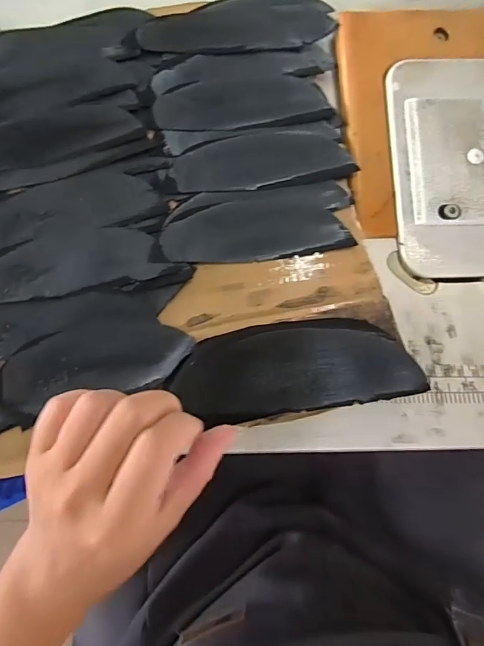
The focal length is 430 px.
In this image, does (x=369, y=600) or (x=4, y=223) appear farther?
(x=369, y=600)

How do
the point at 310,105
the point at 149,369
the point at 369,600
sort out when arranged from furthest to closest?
the point at 369,600 → the point at 310,105 → the point at 149,369

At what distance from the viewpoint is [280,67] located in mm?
341

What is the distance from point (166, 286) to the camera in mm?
308

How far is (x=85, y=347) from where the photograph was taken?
300mm

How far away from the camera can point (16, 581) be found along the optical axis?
0.229m

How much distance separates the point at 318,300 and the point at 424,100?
0.176 meters

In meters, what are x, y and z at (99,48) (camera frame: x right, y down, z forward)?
(-0.119, -0.231, 0.336)

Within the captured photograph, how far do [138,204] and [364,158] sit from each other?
17.9cm

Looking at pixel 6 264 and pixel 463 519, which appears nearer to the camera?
pixel 6 264

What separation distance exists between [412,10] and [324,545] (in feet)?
1.568

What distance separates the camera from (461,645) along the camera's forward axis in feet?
1.043

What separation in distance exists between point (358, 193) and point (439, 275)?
0.283ft

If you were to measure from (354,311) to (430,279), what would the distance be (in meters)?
0.069

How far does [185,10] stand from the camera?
0.353 meters

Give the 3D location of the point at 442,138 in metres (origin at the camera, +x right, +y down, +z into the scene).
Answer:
(0.153, -0.142, 0.319)

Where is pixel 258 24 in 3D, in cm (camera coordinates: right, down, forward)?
(1.5, -26.1, 35.0)

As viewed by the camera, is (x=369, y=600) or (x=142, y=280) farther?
(x=369, y=600)

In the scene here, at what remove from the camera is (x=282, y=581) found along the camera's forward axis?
0.410 metres

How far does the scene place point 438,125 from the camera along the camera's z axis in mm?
319

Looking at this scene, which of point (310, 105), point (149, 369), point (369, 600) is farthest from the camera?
point (369, 600)

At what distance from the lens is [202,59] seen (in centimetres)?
33.9

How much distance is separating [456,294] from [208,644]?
1.099 feet
